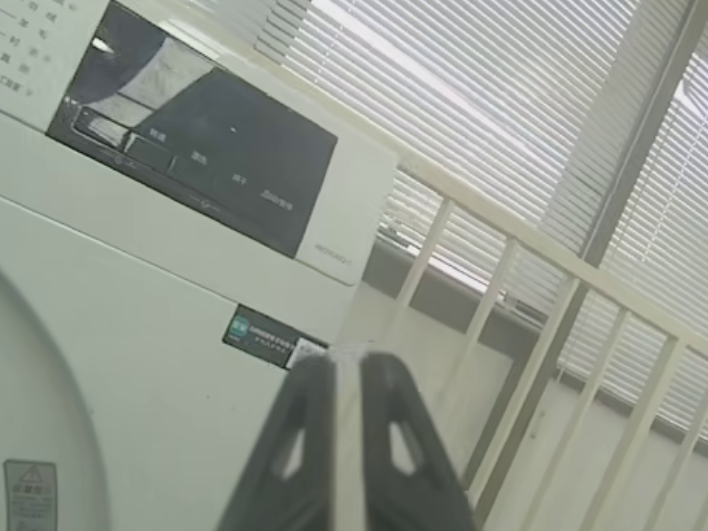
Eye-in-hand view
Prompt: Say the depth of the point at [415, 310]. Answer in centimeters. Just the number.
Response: 142.3

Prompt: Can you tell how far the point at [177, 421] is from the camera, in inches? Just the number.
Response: 16.7

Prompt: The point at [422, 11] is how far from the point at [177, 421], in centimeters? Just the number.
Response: 109.7

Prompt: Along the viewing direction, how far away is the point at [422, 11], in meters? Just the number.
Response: 1.352

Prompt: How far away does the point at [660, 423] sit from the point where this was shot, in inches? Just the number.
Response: 67.2

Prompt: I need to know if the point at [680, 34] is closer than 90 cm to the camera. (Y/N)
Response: N

